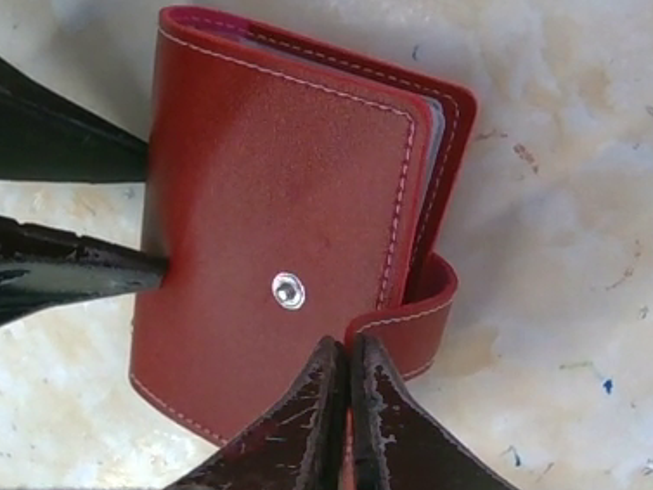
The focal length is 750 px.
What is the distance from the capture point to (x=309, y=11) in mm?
176

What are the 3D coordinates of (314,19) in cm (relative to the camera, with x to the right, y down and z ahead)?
(-0.3, -5.3, 17.7)

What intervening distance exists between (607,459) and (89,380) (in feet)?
0.524

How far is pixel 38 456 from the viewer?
26.8 cm

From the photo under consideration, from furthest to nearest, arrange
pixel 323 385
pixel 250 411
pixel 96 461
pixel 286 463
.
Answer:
pixel 96 461 → pixel 250 411 → pixel 323 385 → pixel 286 463

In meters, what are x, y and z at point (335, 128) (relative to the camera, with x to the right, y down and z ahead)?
(0.002, -0.023, 0.151)

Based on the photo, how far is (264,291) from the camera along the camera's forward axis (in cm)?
17.4

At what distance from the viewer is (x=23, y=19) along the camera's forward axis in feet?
0.670

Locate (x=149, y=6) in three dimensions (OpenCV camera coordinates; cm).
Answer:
(-4.4, -6.0, 19.0)

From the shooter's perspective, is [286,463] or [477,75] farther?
[477,75]

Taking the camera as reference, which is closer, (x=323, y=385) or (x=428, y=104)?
(x=323, y=385)

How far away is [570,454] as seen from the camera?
0.196m

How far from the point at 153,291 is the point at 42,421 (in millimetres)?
99

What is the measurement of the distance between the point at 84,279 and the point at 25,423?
0.115 m

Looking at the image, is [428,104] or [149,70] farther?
[149,70]

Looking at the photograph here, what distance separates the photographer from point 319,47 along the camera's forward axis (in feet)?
0.557

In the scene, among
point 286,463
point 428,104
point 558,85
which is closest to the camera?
point 286,463

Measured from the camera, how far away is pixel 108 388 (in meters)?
0.244

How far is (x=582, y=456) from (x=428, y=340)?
0.064 metres

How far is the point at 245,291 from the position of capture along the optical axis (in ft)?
0.580

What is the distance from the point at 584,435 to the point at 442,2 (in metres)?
0.115

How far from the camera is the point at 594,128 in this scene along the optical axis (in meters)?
0.164

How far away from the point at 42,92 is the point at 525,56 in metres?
0.107
